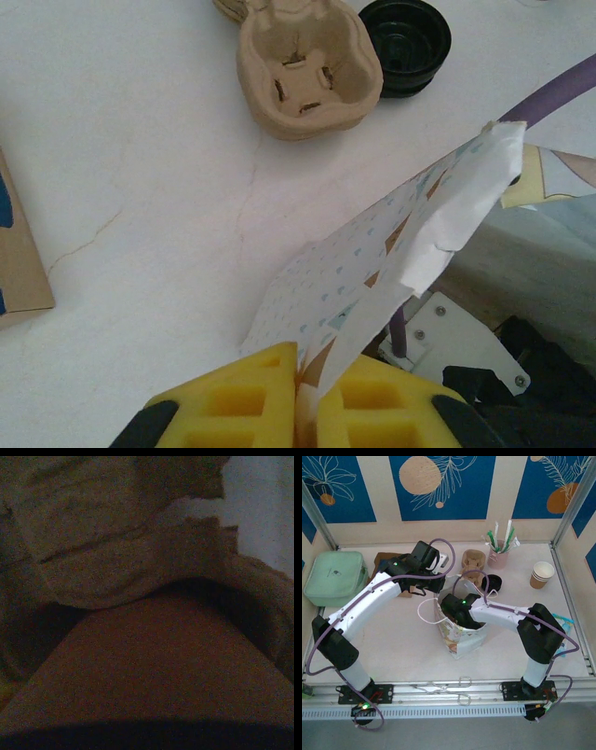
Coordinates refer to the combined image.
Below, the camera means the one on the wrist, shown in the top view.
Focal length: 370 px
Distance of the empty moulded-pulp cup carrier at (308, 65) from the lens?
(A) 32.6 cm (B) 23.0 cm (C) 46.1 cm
(A)
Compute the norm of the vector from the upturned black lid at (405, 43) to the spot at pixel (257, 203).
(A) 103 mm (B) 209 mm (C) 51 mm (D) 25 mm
(B)
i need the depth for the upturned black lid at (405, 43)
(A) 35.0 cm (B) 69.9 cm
(A)
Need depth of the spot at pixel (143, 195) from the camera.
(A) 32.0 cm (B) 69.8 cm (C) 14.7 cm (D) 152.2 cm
(A)
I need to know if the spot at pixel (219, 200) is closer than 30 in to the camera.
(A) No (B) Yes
(B)
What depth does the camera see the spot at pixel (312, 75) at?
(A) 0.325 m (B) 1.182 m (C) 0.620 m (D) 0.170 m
(A)
